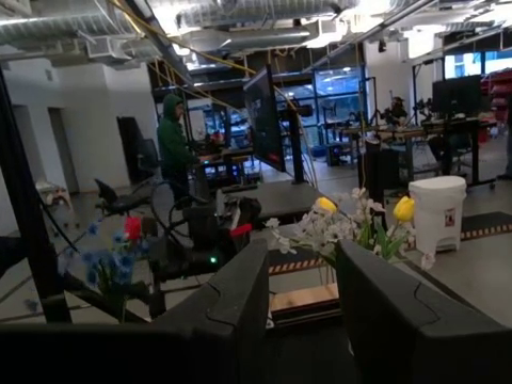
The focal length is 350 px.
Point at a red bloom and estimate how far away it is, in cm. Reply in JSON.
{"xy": [132, 224], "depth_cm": 67.8}
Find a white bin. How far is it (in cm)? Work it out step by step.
Location: (437, 192)
Endpoints: (436, 177), (445, 249)
Span in pixels = √((445 - 436)² + (249 - 177)²) = 73 px
Actual span ≈ 61.3 cm
Depth = focal length · actual span / span in pixels = 350 · 61.3 / 73 = 293.9 cm
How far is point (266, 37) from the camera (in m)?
5.54
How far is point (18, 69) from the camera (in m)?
5.03
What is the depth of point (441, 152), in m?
4.62
